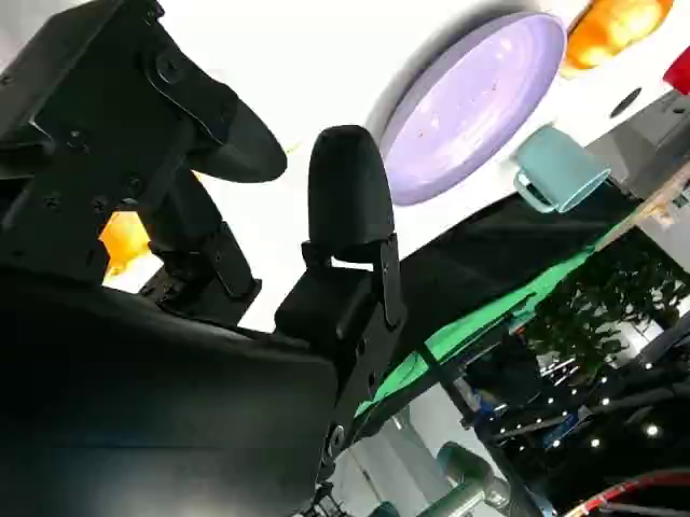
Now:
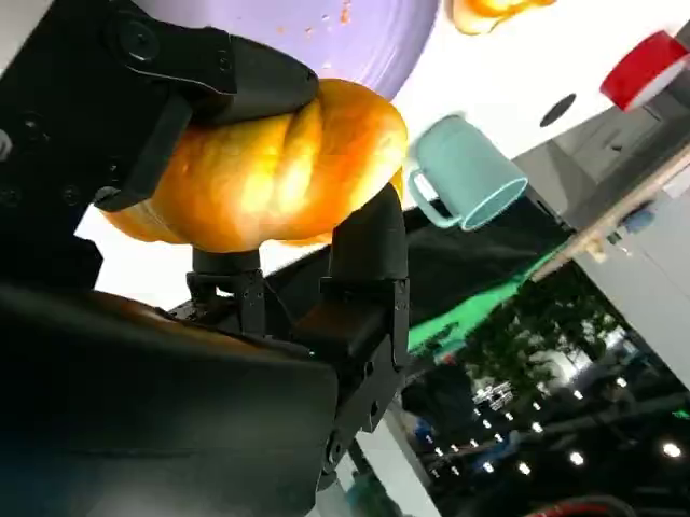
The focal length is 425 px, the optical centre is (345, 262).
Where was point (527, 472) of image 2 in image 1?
[600, 448]
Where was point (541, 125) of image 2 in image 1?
[611, 117]
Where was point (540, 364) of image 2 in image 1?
[608, 336]
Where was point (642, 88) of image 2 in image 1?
out of view
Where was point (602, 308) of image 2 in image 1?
[671, 274]
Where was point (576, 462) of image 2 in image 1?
[653, 435]
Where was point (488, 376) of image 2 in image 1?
[554, 350]
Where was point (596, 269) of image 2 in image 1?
[662, 233]
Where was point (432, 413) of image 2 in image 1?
[500, 388]
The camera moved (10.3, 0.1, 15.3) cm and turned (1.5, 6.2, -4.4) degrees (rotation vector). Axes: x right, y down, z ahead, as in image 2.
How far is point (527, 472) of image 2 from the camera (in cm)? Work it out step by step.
Match in image 1: (600, 448)
Lens distortion: small
With the camera's turn undone = (600, 448) rotated by (-1.5, -6.2, 4.4) degrees = (529, 467)
Disparity in y = 467 - 472 = -5 px, too small to triangulate
Depth by eye: about 430.4 cm
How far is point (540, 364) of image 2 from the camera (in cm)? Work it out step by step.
Match in image 1: (608, 336)
Lens distortion: small
With the camera's turn undone = (608, 336) rotated by (-1.5, -6.2, 4.4) degrees = (543, 360)
Disparity in y = 360 - 364 = -4 px, too small to triangulate
Depth by eye: about 403.0 cm
